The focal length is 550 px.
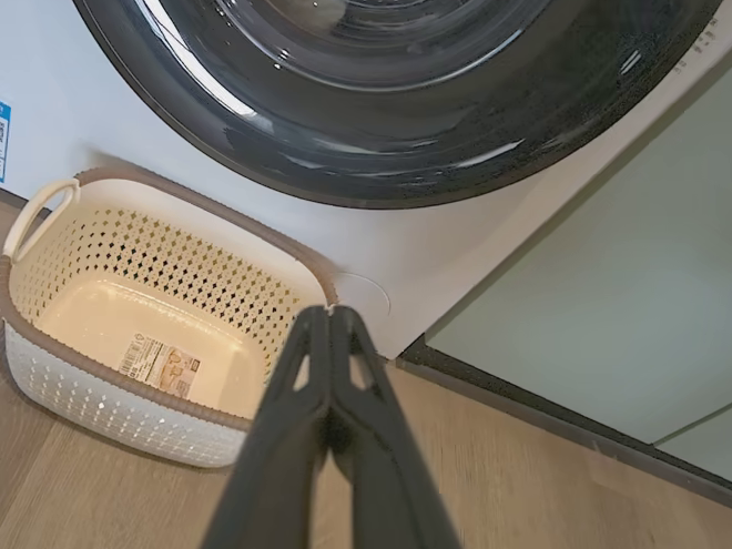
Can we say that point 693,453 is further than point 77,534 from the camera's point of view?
Yes

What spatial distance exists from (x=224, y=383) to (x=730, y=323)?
22.95 inches

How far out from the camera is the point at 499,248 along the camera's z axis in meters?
0.584

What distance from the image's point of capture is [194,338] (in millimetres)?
632

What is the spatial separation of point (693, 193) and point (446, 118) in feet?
0.838

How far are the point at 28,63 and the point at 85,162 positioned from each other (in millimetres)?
113

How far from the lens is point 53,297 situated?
55.9cm

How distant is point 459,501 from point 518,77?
0.523 meters

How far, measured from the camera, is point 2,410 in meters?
0.481

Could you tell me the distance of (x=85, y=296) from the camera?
591mm

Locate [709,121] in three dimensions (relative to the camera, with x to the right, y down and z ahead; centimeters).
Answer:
(28.8, -12.9, 46.0)

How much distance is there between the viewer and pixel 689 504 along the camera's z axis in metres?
0.959

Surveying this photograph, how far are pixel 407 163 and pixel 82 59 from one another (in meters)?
0.311

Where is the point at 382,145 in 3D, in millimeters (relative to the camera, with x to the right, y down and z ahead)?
(13, -109, 458)

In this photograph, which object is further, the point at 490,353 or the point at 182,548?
the point at 490,353

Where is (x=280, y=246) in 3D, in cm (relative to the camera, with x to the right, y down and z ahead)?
(-9.5, -3.0, 59.5)

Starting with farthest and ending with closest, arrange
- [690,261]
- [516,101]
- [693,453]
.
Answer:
[693,453] > [690,261] > [516,101]

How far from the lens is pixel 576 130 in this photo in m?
0.423

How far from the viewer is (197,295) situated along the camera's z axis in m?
0.628

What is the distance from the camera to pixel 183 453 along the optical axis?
486 millimetres

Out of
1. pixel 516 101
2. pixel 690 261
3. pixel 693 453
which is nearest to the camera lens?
pixel 516 101

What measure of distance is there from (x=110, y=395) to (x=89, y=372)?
27 mm

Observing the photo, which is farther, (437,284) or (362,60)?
(437,284)
